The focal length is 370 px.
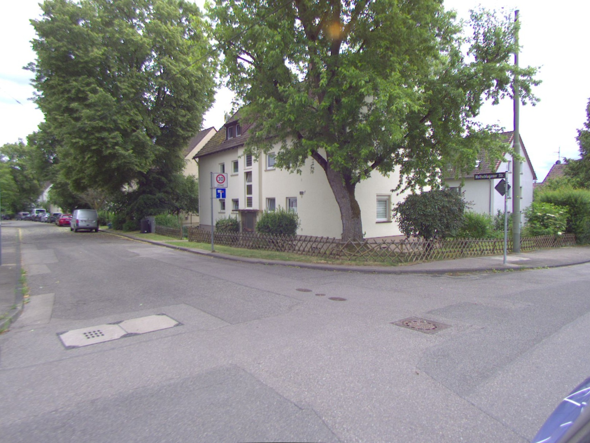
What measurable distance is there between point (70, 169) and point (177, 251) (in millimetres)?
21471

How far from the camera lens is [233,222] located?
25.7 m

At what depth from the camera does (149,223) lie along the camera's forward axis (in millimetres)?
27650

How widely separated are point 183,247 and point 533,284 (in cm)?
1320

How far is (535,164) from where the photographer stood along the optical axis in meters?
44.4

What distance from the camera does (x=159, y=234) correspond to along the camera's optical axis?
23115mm

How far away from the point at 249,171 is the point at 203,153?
25.5 ft

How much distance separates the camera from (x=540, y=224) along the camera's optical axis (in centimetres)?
2014

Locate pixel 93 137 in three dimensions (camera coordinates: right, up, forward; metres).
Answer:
(-12.67, 5.05, 22.50)

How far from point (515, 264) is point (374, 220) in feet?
26.4

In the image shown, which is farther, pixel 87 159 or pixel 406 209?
pixel 87 159

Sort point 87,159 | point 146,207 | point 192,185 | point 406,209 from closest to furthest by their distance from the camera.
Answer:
point 406,209 < point 87,159 < point 146,207 < point 192,185

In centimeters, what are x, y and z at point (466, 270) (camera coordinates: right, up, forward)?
(509, -140, 1110)

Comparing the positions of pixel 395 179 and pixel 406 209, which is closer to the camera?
pixel 406 209

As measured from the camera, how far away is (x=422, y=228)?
42.9 ft

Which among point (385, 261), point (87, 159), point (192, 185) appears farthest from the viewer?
point (192, 185)

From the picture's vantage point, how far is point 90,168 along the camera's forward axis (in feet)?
85.7

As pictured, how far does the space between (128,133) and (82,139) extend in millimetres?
3001

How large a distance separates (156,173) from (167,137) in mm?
2928

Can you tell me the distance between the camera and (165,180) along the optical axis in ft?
98.6

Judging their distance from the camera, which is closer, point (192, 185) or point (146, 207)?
point (146, 207)

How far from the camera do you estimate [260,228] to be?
1736 cm

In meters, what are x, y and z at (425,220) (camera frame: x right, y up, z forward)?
(4.50, 0.04, 12.80)
